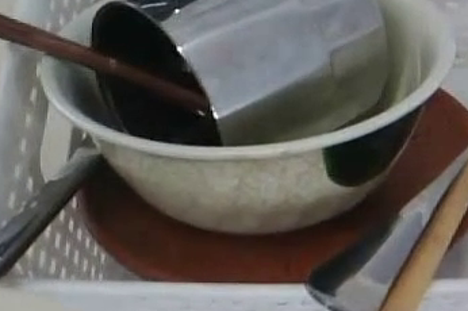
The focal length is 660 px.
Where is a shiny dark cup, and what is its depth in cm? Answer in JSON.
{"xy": [257, 30], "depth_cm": 19.2}
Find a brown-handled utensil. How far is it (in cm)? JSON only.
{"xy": [14, 30], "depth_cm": 19.5}
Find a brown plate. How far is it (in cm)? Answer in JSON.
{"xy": [230, 253], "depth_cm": 21.0}
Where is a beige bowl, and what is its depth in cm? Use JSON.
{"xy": [257, 179], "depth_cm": 17.5}
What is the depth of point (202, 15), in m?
0.189
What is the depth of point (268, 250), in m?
0.210
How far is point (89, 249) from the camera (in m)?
0.243
